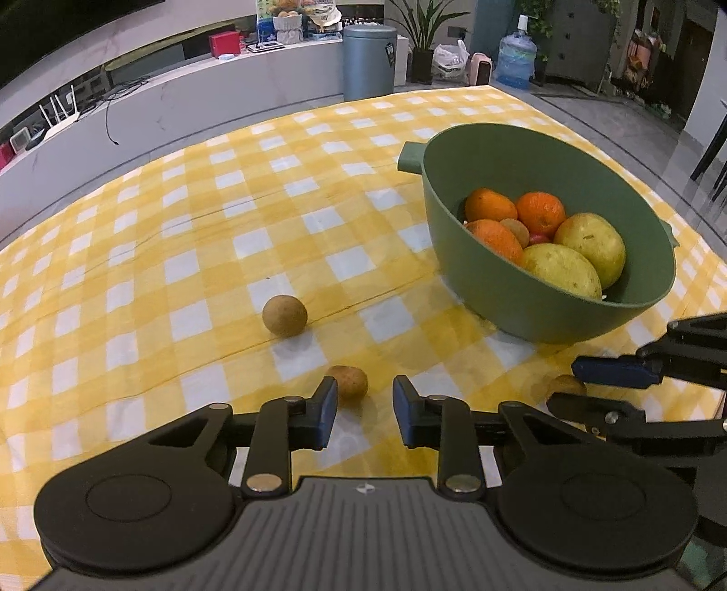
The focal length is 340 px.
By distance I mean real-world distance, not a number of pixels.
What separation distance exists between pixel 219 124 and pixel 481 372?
5.263 ft

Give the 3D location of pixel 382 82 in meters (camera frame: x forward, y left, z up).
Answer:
(1.341, -0.081, 1.032)

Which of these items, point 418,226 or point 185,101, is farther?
point 185,101

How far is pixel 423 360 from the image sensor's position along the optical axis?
205 millimetres

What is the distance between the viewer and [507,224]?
23.4 centimetres

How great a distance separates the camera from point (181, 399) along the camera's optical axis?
0.598ft

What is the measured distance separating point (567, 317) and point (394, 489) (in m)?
0.140

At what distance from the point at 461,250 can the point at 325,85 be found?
5.454 ft

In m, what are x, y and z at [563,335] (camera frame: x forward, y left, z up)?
(0.176, -0.117, -0.019)

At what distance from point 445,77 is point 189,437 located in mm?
2261

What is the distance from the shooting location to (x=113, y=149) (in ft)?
3.541

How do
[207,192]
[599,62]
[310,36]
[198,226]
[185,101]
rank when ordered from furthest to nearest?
1. [599,62]
2. [310,36]
3. [185,101]
4. [207,192]
5. [198,226]

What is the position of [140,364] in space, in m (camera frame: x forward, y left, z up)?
(0.194, 0.155, -0.042)

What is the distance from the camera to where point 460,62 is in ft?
5.407

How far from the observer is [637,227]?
0.206 m

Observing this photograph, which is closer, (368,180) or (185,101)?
(368,180)

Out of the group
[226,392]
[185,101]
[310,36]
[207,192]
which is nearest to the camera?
[226,392]

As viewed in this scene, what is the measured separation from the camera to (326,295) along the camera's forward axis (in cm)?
23.3

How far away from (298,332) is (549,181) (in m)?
0.253

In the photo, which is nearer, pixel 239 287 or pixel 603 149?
pixel 239 287

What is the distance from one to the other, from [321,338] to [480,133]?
20.6cm

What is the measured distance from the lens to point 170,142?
1237 millimetres

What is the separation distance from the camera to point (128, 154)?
1144mm
